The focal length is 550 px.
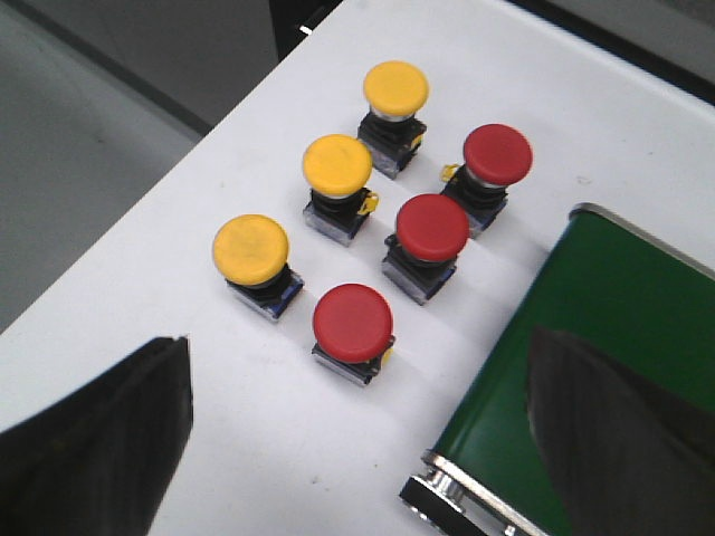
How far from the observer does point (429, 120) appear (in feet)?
1.30

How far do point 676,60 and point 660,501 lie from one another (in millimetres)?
426

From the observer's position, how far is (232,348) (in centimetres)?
32.6

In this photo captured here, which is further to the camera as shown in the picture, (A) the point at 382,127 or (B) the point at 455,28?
(B) the point at 455,28

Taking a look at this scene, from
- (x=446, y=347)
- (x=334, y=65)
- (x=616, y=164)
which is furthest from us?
(x=334, y=65)

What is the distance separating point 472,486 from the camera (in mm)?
234

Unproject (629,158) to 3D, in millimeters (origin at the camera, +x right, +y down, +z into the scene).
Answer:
(190, -60, 387)

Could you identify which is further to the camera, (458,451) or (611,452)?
(458,451)

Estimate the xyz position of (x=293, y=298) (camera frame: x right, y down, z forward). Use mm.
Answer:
(-40, 34, 339)

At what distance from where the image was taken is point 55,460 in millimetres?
66

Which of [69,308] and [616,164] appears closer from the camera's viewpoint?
[69,308]

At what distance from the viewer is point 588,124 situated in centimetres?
39.8

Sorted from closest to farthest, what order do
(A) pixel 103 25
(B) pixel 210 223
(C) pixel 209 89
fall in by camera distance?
(B) pixel 210 223, (C) pixel 209 89, (A) pixel 103 25

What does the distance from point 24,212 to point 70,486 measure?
4.286 ft

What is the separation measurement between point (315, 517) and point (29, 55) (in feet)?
4.77

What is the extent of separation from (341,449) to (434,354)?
7.6 cm

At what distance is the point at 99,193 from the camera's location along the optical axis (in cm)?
120.7

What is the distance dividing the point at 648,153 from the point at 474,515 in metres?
0.28

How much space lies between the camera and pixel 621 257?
0.922 ft

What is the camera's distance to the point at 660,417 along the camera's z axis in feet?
0.25

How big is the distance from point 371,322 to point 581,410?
0.548ft

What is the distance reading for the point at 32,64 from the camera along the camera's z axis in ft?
4.41

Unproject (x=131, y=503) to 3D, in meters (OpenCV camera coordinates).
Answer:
(-0.035, 0.040, 0.085)
